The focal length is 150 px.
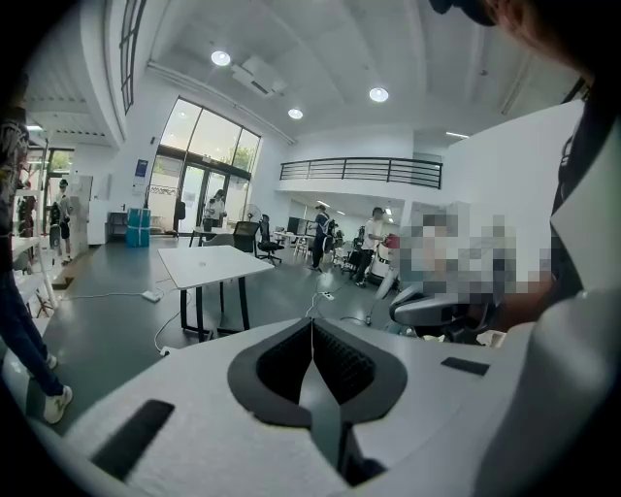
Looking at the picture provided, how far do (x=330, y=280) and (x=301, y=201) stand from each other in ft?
16.50

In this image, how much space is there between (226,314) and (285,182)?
5.87 metres

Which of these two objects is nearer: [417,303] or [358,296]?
[417,303]

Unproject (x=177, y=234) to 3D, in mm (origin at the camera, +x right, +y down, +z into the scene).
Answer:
(-4102, -372, 3614)

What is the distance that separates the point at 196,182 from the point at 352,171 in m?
5.25

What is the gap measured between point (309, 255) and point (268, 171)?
13.112ft

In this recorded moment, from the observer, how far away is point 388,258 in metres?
3.19

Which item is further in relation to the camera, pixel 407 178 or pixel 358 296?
pixel 407 178

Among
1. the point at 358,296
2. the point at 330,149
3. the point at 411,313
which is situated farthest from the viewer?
the point at 330,149

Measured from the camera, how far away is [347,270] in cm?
399.4

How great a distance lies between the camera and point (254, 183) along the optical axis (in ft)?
17.80

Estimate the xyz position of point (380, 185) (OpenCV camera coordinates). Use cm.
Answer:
(215.2, -185.4, 406.1)

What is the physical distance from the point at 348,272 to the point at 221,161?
223.84 inches

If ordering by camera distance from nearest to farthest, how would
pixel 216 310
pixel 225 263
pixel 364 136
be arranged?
pixel 225 263
pixel 216 310
pixel 364 136

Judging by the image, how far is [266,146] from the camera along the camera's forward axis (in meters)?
5.30

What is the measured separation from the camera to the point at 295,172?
591.0 centimetres

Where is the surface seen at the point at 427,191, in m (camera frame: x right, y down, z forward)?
(3.222, -1.511, 3.288)

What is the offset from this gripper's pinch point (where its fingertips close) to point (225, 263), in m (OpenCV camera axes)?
(-0.626, 0.072, 0.876)

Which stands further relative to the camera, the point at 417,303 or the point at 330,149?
the point at 330,149

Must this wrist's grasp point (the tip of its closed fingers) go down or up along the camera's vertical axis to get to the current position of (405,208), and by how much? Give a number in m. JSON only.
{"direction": "up", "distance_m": 1.136}

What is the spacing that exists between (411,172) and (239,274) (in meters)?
4.94

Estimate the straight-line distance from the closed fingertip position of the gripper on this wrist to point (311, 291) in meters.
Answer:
2.45

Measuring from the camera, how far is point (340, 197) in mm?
5332

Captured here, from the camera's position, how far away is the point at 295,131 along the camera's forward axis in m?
5.29

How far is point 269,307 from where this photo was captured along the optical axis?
70.59 inches

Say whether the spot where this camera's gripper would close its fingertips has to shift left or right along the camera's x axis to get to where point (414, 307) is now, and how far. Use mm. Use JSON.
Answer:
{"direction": "right", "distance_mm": 122}

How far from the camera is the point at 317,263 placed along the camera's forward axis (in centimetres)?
404.8
